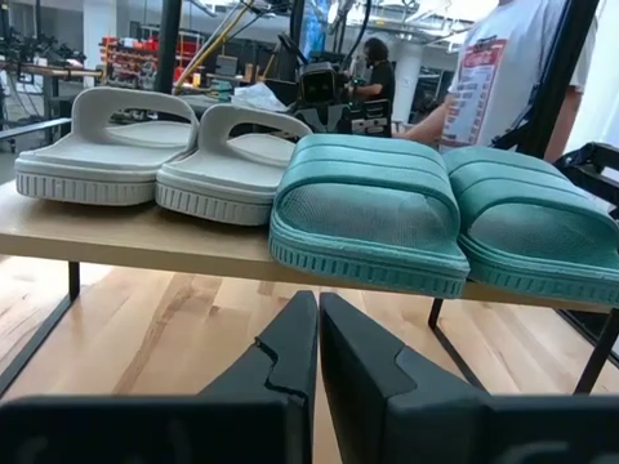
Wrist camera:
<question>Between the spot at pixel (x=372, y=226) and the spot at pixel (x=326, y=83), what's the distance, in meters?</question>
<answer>The 3D distance between the spot at pixel (x=372, y=226) and the spot at pixel (x=326, y=83) comes to 0.318 meters.</answer>
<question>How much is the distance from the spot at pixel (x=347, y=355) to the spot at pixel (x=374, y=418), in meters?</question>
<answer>The straight-line distance between the spot at pixel (x=347, y=355) and the spot at pixel (x=374, y=418) is 0.014 meters.</answer>
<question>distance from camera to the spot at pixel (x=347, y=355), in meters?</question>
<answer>The distance from the camera to the spot at pixel (x=347, y=355) is 0.076 meters.</answer>
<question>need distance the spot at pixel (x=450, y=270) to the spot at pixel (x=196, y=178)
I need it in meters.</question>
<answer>From the spot at pixel (x=450, y=270) to the spot at pixel (x=196, y=178) it is 0.178 meters.</answer>
